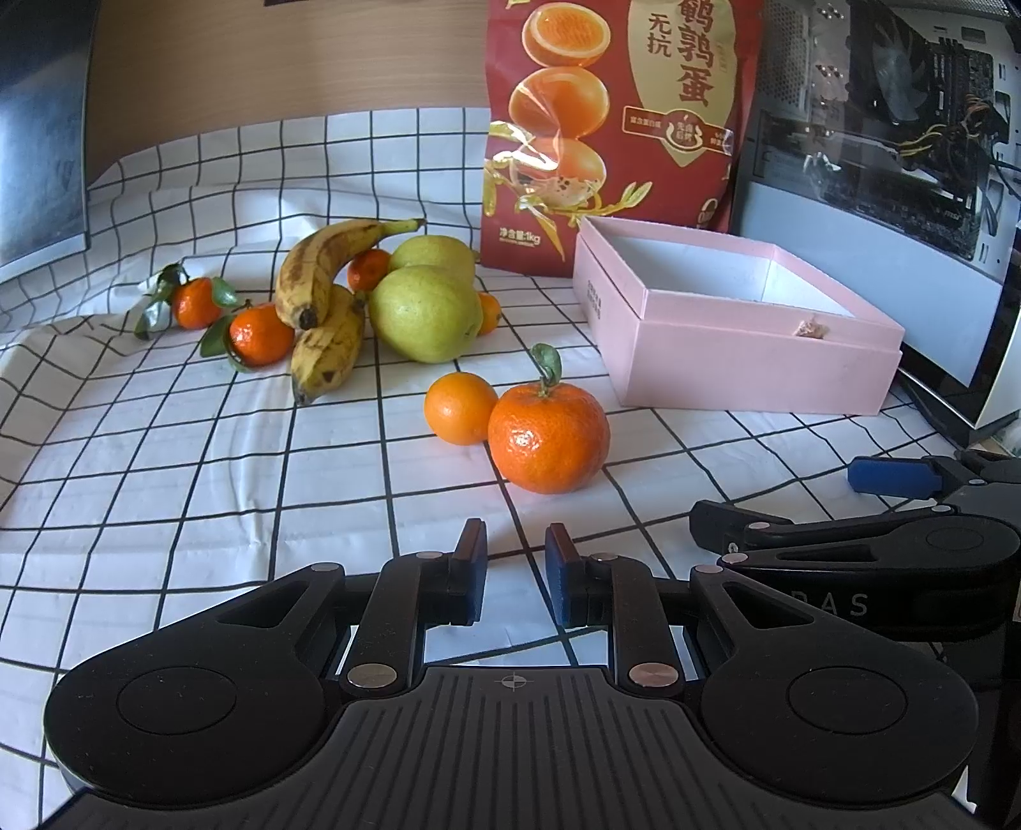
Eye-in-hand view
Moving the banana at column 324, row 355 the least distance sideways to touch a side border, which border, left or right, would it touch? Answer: left
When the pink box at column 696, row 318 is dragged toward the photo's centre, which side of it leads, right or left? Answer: left
